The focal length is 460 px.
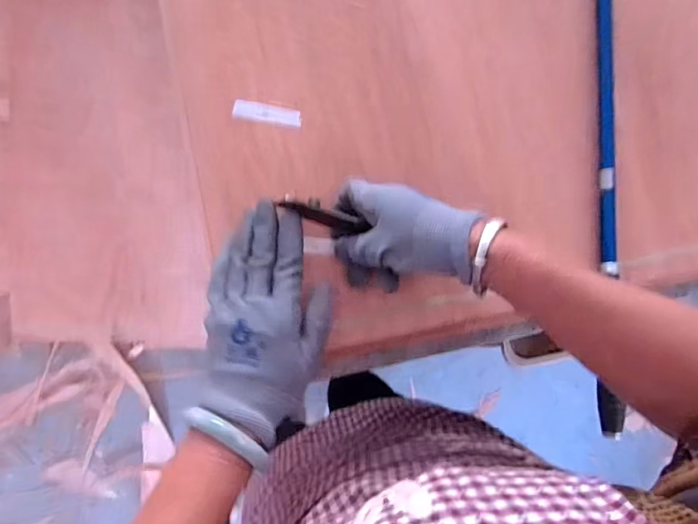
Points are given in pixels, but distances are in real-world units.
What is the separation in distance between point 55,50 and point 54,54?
0.010 meters

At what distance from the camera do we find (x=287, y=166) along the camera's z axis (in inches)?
15.78

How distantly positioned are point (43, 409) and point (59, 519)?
0.868 ft

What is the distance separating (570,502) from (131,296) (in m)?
1.076

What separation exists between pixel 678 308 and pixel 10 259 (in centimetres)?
124.7

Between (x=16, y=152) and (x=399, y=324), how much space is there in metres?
1.068

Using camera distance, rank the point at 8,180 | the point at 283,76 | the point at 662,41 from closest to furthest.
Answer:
the point at 283,76
the point at 662,41
the point at 8,180

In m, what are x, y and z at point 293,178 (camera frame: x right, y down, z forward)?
(-0.048, -0.072, 0.401)

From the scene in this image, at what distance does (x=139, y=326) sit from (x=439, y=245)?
0.997m

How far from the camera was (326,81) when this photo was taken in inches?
15.87

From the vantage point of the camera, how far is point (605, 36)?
1.461 feet

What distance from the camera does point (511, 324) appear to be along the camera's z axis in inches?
17.51

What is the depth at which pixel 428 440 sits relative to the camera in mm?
404

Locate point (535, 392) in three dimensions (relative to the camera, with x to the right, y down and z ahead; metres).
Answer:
(0.490, 0.344, 1.221)

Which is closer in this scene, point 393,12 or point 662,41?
point 393,12

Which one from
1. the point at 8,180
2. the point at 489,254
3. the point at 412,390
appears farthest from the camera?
the point at 412,390

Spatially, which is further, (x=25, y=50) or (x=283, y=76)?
(x=25, y=50)

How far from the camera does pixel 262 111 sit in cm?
39.7

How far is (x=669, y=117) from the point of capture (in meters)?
0.467

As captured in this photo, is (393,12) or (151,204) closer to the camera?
(393,12)

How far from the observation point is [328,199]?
40.3 cm

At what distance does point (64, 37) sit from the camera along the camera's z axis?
106.1 cm

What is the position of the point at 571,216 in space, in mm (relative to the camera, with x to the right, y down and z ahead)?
(214, -43, 446)
